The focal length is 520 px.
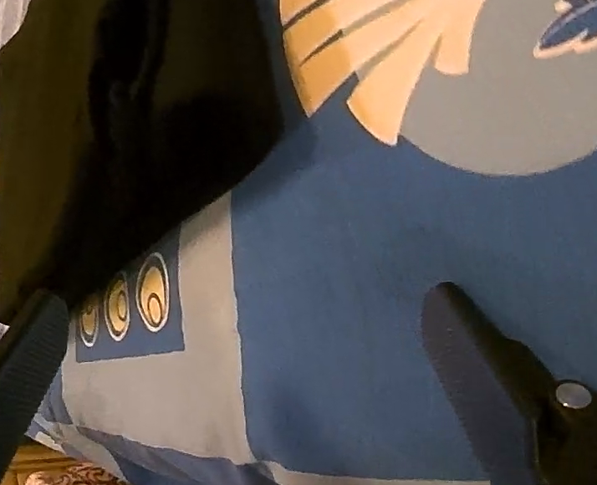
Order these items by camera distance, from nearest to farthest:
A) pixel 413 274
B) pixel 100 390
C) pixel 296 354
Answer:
pixel 413 274
pixel 296 354
pixel 100 390

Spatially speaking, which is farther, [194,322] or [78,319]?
[78,319]

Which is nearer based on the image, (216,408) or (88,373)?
(216,408)

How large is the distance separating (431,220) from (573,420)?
0.199 ft

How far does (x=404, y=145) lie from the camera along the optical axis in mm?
126

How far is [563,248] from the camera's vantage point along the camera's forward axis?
0.09 m

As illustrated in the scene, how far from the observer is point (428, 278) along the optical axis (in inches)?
4.72

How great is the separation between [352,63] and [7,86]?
0.32 meters

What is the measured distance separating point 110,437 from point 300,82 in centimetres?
23.8

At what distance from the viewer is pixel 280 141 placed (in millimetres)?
163

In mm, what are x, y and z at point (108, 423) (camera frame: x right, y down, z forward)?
(-106, 109, 272)

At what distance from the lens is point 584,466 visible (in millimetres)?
64

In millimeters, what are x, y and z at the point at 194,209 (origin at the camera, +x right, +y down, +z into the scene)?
(-40, -13, 198)

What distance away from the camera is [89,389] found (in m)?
0.29

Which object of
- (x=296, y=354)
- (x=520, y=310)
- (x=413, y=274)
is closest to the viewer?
(x=520, y=310)

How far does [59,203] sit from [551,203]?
0.18m

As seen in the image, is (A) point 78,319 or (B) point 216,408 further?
(A) point 78,319

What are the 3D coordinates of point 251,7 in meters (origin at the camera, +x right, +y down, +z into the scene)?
(-0.015, -0.076, 0.155)

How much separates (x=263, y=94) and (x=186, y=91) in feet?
0.08

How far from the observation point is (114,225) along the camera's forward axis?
20.0 cm

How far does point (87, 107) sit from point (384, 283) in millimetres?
106

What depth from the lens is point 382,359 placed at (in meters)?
0.13

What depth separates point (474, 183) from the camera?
4.34 inches
